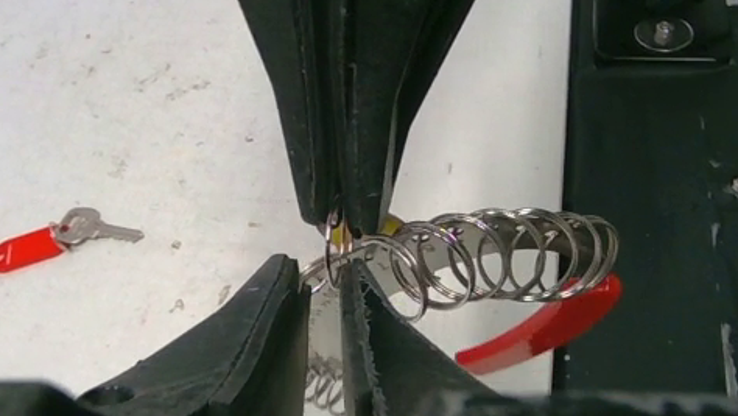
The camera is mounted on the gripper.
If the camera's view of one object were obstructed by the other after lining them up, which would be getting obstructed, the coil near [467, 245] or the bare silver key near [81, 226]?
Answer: the bare silver key
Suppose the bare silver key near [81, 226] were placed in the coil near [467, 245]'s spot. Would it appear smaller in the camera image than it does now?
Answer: no
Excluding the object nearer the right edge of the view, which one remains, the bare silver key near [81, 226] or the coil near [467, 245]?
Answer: the bare silver key
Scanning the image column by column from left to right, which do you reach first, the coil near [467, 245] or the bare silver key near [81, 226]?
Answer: the bare silver key
